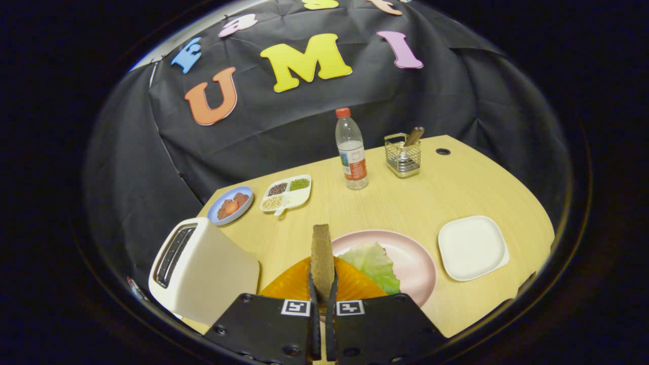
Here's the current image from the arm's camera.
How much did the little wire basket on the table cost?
I can't tell the basket's price from this photo.
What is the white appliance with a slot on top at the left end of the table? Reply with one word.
Toaster
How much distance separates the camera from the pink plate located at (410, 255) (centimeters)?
21.8 centimetres.
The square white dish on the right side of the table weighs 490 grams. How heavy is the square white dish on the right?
The square white dish weighs 490 grams.
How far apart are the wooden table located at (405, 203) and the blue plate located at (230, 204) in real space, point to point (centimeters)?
50.8 centimetres.
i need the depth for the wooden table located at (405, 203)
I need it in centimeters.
34.6 centimetres.
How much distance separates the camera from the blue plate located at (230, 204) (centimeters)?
46.0 centimetres.
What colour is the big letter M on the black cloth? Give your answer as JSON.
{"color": "yellow"}
